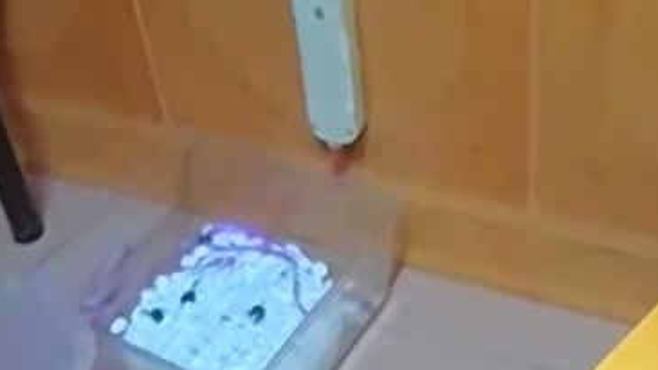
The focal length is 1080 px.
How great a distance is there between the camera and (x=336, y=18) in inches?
40.63

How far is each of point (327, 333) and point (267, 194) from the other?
264 mm

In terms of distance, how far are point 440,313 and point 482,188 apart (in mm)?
153

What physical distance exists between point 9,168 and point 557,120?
0.69 metres

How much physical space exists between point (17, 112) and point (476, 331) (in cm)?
70.3

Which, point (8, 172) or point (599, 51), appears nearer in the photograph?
point (599, 51)

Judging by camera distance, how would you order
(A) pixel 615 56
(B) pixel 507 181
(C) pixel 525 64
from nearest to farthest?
1. (A) pixel 615 56
2. (C) pixel 525 64
3. (B) pixel 507 181

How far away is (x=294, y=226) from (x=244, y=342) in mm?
232

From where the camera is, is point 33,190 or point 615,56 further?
point 33,190

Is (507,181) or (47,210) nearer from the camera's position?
(507,181)

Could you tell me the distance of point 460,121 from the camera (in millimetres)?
1111

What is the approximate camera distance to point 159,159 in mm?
1346

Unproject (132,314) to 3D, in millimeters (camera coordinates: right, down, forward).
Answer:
(-226, 150, 1249)

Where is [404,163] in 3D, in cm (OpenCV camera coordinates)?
(8.1, -2.3, 115.8)

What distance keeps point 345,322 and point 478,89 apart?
0.30m

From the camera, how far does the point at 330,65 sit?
1.05 metres

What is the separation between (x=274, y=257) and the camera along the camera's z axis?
1285 millimetres

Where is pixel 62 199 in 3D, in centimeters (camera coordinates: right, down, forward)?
(-34.0, 1.8, 138.2)

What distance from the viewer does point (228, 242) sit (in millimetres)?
1314

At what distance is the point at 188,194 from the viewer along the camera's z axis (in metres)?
1.36

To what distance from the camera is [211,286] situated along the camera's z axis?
4.165 ft

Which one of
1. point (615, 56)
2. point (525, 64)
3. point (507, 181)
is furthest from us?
point (507, 181)

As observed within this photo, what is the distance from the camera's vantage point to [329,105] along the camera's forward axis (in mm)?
1084
